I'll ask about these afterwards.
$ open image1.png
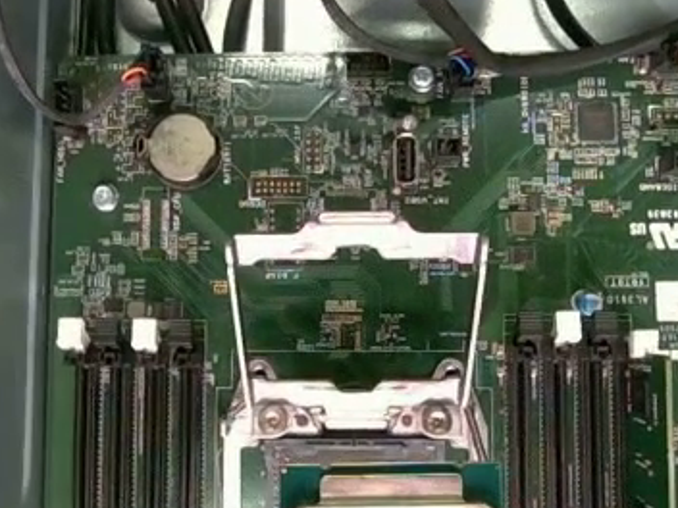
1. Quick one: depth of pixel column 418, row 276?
223 millimeters or so.
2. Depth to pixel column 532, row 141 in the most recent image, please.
About 226 millimeters from the camera.
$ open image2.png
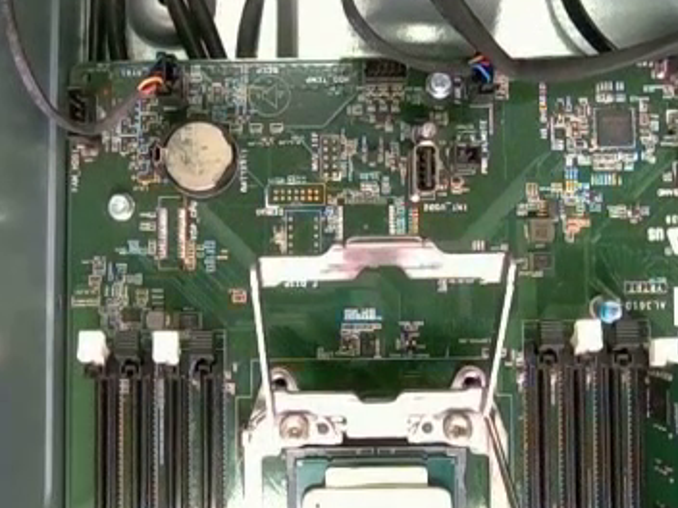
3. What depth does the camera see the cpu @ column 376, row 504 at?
I'd say 213 millimeters.
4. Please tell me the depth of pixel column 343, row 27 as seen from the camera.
Estimated at 241 millimeters.
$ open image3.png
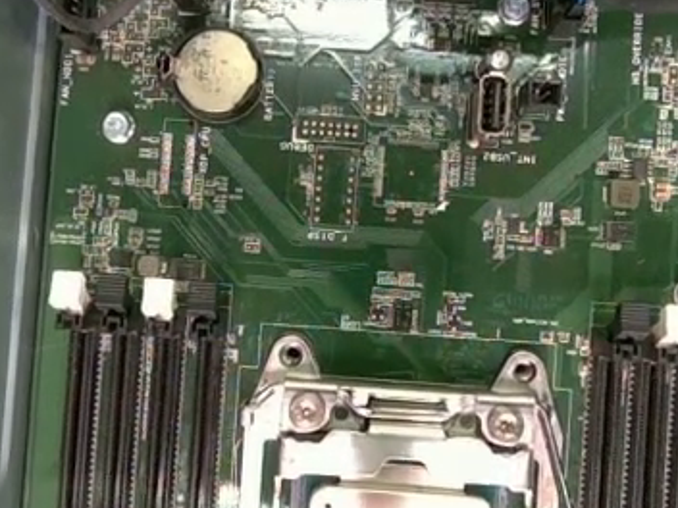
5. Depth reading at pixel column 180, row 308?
About 176 millimeters from the camera.
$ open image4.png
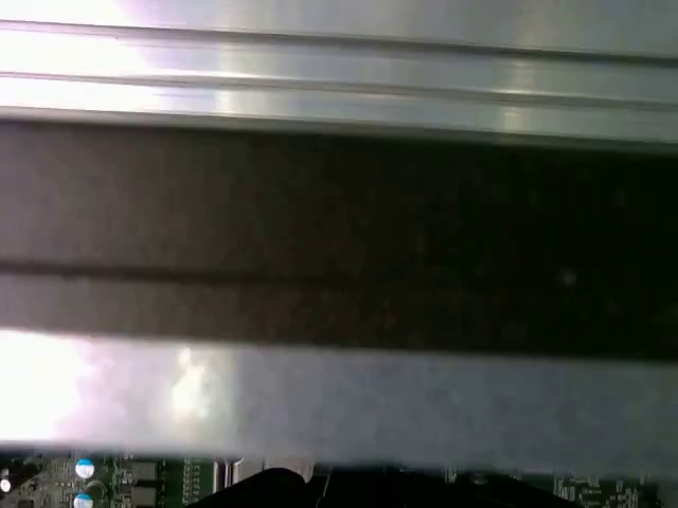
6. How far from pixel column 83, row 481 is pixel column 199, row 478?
They're about 48 millimeters apart.
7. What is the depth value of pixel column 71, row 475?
Somewhere near 172 millimeters.
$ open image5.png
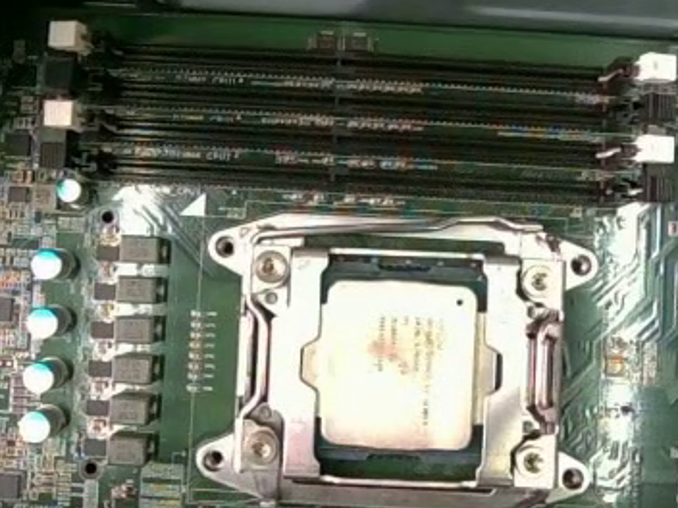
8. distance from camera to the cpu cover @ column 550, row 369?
I'd estimate 195 millimeters.
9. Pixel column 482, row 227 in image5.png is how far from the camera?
About 201 millimeters from the camera.
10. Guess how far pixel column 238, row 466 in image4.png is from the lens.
Its depth is about 168 millimeters.
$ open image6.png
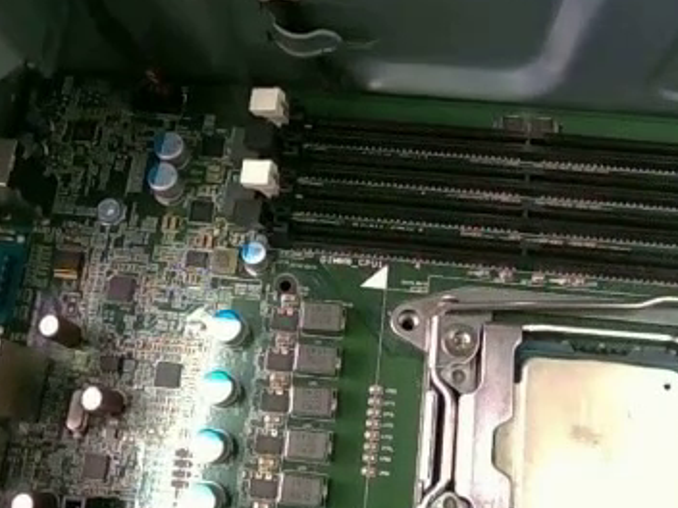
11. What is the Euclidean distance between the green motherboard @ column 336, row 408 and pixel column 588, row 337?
Around 64 millimeters, point to point.
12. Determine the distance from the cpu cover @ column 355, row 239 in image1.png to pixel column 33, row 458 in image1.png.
Around 116 millimeters.
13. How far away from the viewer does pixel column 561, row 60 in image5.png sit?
About 203 millimeters.
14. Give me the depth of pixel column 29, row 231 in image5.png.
Estimated at 201 millimeters.
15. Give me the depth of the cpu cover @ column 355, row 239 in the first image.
I'd estimate 177 millimeters.
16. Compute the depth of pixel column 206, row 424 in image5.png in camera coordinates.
Roughly 200 millimeters.
